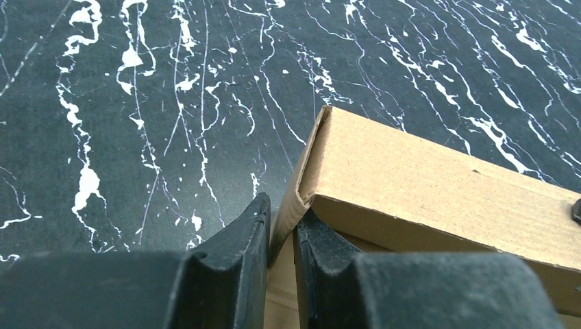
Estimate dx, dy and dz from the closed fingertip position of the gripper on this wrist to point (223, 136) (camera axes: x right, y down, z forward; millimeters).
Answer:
(-41, -39, 59)

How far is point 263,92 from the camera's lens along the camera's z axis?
0.236 meters

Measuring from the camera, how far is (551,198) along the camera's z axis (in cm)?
11.3

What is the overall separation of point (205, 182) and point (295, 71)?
12.7 centimetres

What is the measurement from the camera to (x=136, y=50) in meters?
0.232

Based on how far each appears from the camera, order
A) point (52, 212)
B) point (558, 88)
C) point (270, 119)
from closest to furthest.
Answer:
point (52, 212), point (270, 119), point (558, 88)

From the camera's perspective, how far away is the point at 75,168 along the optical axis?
7.01 inches

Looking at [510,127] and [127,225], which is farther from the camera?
[510,127]

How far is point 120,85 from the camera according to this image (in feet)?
0.701

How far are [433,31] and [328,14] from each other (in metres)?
0.123

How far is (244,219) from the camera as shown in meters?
0.111

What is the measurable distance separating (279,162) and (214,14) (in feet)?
0.537

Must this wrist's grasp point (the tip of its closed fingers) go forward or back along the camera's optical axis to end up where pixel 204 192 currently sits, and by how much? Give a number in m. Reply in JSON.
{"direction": "forward", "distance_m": 0.037}

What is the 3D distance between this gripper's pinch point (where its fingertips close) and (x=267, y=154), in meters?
0.066

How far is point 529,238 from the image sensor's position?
3.85 inches

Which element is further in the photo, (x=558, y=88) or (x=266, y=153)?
(x=558, y=88)

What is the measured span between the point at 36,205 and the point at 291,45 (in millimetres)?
223

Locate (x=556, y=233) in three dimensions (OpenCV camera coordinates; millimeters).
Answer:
(95, 23, 102)

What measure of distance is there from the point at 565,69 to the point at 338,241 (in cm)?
42.2

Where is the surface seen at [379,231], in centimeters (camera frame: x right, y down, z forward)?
(3.2, 2.2, 10.2)

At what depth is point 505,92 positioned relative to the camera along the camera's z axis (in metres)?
0.298

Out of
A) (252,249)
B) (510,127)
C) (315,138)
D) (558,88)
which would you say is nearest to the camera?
(252,249)

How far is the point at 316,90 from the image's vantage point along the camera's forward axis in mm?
248

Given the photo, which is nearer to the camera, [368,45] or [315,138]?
[315,138]

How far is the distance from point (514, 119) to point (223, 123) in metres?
0.272

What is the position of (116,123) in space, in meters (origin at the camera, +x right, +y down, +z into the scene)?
(-0.114, -0.030, 0.198)

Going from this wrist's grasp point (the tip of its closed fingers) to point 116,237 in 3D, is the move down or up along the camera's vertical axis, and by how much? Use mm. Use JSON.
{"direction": "down", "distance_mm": 21}
